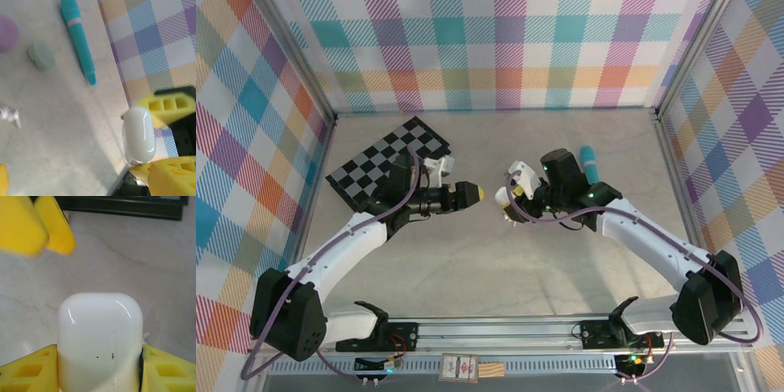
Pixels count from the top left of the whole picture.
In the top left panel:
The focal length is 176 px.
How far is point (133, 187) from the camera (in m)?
0.48
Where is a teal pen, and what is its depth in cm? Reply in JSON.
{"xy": [78, 39], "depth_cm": 45.1}
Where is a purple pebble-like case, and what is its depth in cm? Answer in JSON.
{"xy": [2, 33], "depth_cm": 27.4}
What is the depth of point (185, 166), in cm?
14.3
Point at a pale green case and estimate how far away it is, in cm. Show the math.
Position in the image: (41, 54)
Edge pixels: (32, 44), (51, 68)
Size in the image = √((51 - 32)² + (68 - 44)²) = 31 px
True size ≈ 5.6 cm
Depth = focal length · true size / size in the image = 176 · 5.6 / 31 = 31.8 cm
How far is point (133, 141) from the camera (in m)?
0.13
